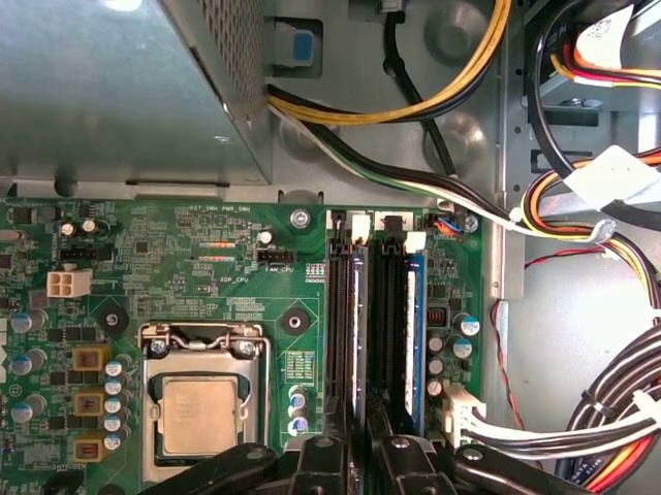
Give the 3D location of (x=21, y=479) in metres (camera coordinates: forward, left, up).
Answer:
(0.167, 0.126, -0.093)

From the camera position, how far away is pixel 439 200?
176 mm

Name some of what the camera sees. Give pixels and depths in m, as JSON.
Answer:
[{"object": "green motherboard", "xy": [186, 258], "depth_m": 0.170}, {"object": "metal power supply box", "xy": [115, 93], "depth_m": 0.073}, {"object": "processor socket", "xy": [201, 414], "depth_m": 0.165}]

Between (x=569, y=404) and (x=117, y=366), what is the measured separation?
20.7 centimetres

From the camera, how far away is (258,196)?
0.179 metres

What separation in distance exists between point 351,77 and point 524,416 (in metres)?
0.180

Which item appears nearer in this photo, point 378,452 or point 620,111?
point 378,452

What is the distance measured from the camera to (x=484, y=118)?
18.8 centimetres

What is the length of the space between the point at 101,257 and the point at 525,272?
0.619 ft

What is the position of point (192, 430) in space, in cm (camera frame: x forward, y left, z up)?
(16.5, 5.6, -7.2)

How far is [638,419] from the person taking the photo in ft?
0.407

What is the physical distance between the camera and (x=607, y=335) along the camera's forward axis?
7.81 inches

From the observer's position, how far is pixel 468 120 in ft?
0.616

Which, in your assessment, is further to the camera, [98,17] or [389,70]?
[389,70]

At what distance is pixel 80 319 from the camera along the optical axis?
0.549 ft

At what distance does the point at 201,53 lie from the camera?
0.061 meters

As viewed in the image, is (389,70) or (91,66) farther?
(389,70)

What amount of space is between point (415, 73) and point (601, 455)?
16.4 cm
